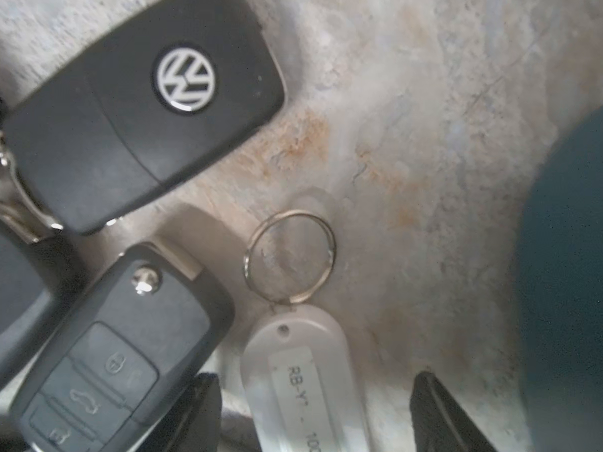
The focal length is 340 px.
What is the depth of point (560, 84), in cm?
9.2
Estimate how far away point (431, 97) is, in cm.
9.3
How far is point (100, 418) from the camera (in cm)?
8.6
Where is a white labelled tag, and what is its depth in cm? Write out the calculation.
Pixel: (305, 375)
Endpoints: (248, 407), (358, 384)
Size in the image = sqrt((358 - 248)^2 + (407 - 384)^2) = 112 px
Actual size: about 3.2 cm
Distance = focal length * actual size / size in the image = 340 * 3.2 / 112 = 9.7 cm
